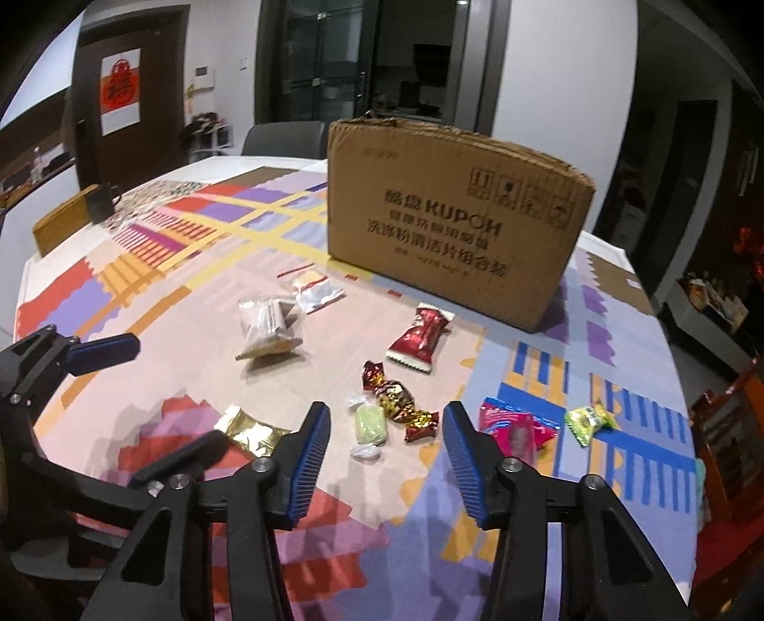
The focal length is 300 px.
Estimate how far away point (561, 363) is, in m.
0.231
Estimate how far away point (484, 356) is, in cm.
23.2
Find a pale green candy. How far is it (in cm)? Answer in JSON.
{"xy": [370, 417], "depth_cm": 17.5}
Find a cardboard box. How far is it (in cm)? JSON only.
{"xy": [471, 219], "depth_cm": 21.4}
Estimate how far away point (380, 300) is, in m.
0.271
